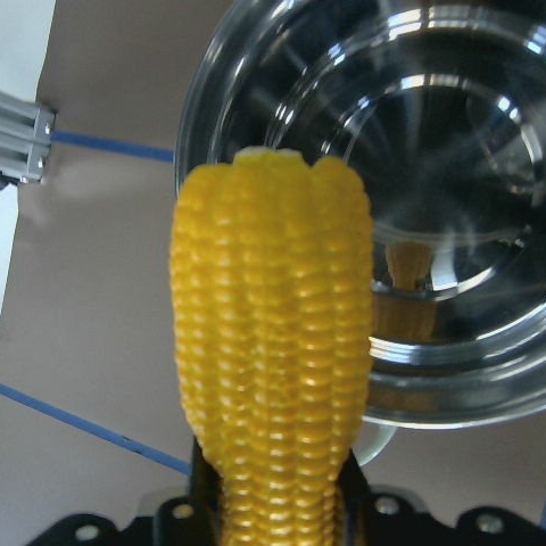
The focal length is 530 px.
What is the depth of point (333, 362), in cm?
12.1
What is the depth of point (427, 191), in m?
0.32
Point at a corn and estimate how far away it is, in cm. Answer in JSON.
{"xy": [273, 262], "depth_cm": 11.6}
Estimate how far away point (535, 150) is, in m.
0.29
